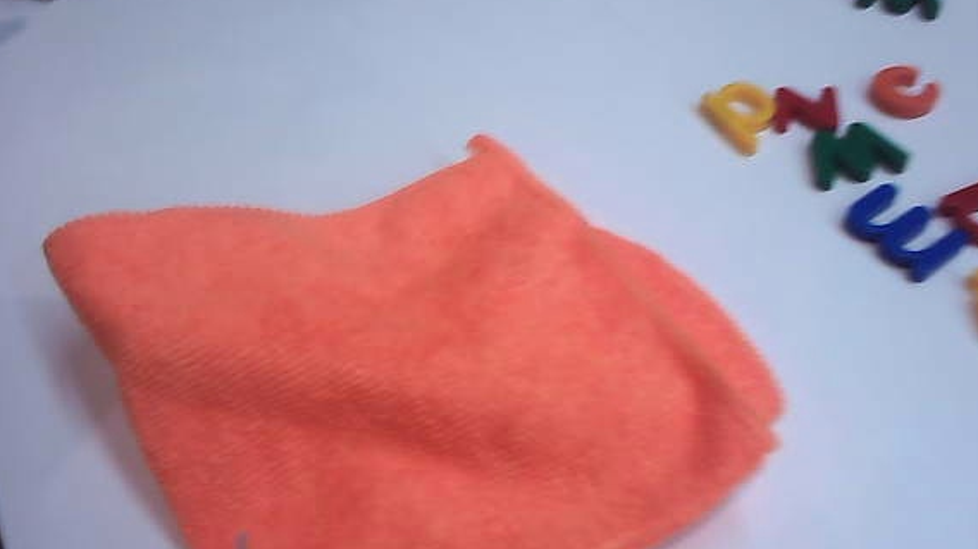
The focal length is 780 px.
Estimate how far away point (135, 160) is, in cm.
31.4
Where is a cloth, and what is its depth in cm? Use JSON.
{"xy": [422, 396], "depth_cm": 20.1}
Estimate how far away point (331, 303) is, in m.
0.22
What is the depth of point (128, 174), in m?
0.31
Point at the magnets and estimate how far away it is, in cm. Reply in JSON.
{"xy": [860, 154], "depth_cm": 28.1}
